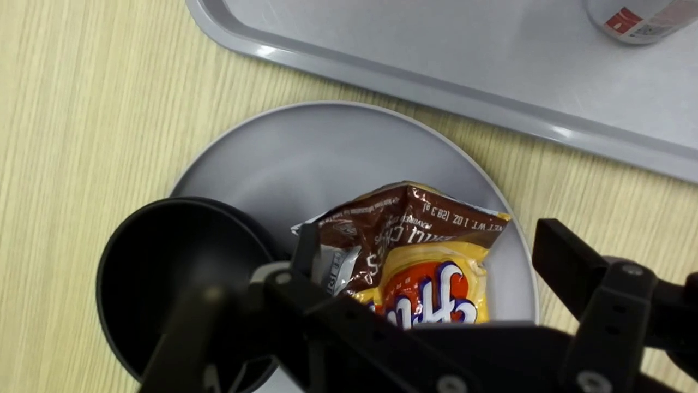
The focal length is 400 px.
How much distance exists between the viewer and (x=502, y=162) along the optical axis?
0.251 metres

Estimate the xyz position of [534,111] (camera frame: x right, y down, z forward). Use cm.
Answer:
(10.8, -4.8, 23.7)

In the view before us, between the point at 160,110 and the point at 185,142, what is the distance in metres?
0.031

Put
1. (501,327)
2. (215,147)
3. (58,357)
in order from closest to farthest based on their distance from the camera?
(501,327), (215,147), (58,357)

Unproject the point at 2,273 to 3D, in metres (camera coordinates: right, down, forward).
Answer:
(-0.290, 0.067, 0.330)

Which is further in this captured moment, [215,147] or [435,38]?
[215,147]

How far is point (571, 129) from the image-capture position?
228 mm

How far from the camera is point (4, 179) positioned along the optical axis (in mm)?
324

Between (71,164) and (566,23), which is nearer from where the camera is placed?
(566,23)

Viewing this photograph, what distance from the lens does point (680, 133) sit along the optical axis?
0.230 m

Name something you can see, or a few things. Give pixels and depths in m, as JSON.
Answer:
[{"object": "round grey plate", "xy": [322, 147], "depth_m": 0.268}, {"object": "bowl", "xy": [169, 251], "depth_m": 0.262}]

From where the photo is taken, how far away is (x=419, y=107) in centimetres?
25.6

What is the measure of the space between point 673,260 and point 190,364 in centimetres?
27.3

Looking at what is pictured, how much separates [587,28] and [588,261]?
6.91 inches

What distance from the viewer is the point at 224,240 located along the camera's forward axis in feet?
0.864

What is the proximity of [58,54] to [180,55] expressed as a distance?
0.345 ft

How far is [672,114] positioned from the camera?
0.755ft

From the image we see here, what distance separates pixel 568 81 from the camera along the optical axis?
0.239 meters
